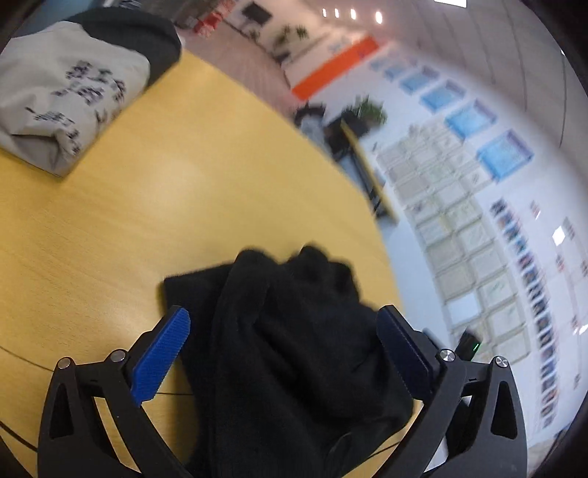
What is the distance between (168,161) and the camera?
27.0 centimetres

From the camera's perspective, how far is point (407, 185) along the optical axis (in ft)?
6.758

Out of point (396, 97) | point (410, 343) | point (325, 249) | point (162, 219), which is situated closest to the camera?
point (410, 343)

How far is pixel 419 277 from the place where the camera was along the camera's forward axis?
1720 millimetres

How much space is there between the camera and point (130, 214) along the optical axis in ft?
0.659

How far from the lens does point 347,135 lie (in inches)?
95.47

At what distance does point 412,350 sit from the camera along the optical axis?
7.4 cm

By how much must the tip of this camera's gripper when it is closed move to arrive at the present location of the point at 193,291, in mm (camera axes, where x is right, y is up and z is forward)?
(-86, -9, 71)

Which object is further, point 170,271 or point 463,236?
point 463,236

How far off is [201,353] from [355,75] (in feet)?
15.802

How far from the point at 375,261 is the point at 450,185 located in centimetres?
171.6

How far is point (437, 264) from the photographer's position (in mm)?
1643

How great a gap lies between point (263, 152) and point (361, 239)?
0.431 meters

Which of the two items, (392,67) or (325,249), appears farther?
(392,67)

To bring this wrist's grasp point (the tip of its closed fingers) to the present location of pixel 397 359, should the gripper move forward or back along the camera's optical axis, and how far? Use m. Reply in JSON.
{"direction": "back", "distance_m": 0.047}

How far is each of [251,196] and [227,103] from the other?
29.5cm

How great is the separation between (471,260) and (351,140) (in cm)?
182.0

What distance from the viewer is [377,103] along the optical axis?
2710mm

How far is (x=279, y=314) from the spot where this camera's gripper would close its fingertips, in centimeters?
10.5

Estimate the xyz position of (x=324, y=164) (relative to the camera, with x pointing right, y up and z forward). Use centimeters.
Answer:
(14.7, 29.6, 79.3)

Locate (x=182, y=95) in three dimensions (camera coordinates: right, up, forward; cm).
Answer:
(-20.4, 30.1, 35.1)

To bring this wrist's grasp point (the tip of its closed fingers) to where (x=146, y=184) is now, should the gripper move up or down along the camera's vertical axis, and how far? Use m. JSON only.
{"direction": "up", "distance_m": 0.107}

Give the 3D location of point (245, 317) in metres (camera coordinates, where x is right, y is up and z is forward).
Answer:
(-0.037, -0.069, 0.208)

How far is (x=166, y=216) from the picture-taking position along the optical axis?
237 millimetres

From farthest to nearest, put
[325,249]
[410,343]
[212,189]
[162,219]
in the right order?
[325,249]
[212,189]
[162,219]
[410,343]

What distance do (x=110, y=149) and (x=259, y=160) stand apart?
303 mm

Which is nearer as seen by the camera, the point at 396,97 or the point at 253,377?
the point at 253,377
